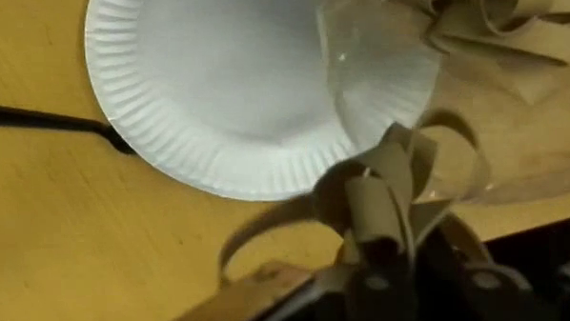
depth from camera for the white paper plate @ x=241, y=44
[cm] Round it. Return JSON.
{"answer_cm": 46}
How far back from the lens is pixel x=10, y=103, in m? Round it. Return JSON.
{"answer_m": 0.48}
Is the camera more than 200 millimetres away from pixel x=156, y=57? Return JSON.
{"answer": true}
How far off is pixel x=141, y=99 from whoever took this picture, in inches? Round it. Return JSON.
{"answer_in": 19}
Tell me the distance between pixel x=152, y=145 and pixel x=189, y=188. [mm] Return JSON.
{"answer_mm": 54}
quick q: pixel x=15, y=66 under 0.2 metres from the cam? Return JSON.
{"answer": false}
